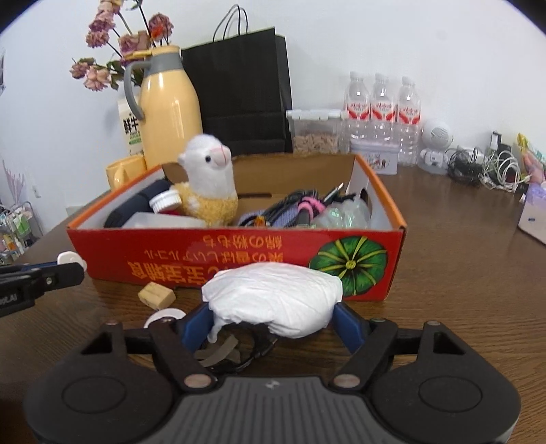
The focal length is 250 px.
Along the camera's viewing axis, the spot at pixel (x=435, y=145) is 48 centimeters out.
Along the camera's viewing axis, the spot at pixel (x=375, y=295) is 19 centimeters out.
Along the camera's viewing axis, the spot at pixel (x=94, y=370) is 5 centimeters out.
